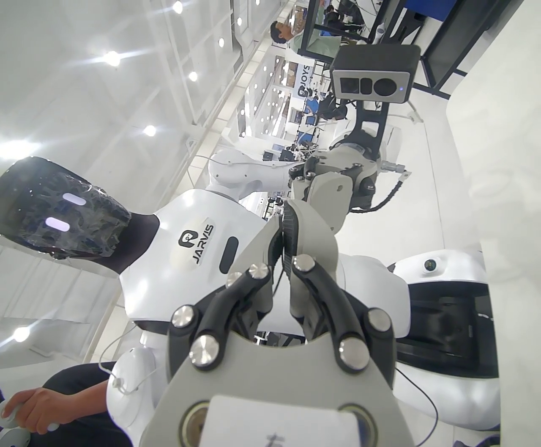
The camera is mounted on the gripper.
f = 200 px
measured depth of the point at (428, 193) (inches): 51.5
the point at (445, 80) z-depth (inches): 33.7
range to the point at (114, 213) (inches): 15.1
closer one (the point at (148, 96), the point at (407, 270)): point at (407, 270)
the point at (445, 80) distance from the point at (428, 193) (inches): 27.3
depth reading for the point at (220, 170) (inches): 20.5
